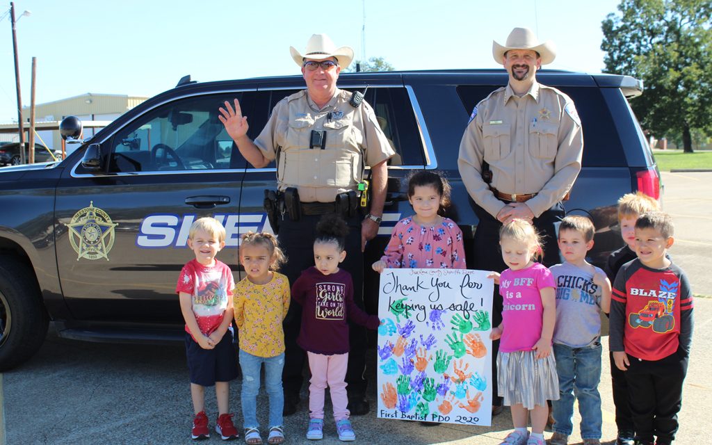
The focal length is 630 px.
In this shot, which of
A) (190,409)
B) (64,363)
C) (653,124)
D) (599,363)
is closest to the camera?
(599,363)

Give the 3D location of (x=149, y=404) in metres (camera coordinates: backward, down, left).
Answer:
(-3.88, 1.12, 1.27)

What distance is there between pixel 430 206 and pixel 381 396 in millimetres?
1084

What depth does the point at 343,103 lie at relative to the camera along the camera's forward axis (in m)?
3.67

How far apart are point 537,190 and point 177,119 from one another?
7.87 ft

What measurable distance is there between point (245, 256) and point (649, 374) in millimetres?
2097

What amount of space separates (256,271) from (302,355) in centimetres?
69

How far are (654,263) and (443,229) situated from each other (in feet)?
3.56

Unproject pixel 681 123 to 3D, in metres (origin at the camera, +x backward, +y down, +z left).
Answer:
(-50.81, -7.97, -26.16)

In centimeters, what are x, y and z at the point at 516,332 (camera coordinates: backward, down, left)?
(-317, 55, -81)

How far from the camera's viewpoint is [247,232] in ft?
11.9

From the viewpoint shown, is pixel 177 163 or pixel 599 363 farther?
pixel 177 163

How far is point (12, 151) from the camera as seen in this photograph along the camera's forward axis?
29.1 metres

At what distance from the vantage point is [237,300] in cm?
341

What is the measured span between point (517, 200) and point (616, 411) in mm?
1217

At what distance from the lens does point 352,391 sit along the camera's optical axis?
12.1 feet

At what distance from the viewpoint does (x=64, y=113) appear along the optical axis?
5919cm

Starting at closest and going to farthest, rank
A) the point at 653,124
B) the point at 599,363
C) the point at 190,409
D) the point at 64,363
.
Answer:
the point at 599,363
the point at 190,409
the point at 64,363
the point at 653,124

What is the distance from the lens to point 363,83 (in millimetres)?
4141

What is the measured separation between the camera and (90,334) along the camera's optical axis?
4.21 m

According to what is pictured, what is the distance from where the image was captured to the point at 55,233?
420cm

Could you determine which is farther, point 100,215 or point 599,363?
point 100,215

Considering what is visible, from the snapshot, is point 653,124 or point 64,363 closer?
point 64,363
